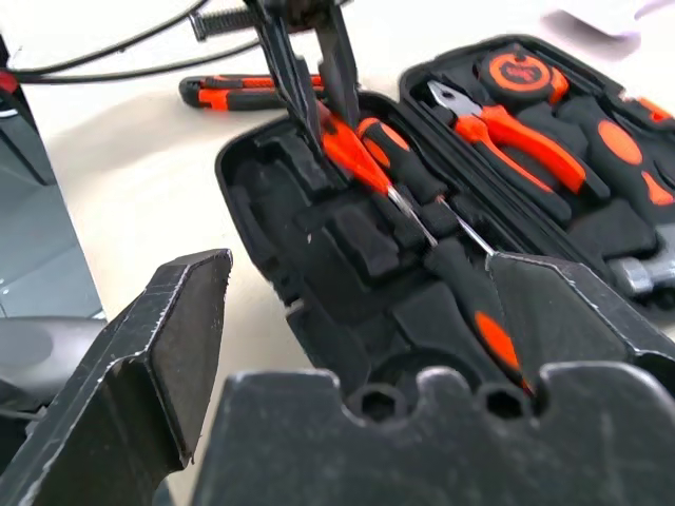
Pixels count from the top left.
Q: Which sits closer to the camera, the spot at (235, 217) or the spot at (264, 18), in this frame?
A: the spot at (264, 18)
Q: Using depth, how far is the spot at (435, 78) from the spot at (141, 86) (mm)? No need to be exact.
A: 255 mm
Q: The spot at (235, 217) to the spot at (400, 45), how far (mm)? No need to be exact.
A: 257 mm
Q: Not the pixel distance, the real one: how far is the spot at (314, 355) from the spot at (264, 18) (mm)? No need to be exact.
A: 172 mm
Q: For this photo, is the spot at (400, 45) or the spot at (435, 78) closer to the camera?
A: the spot at (435, 78)
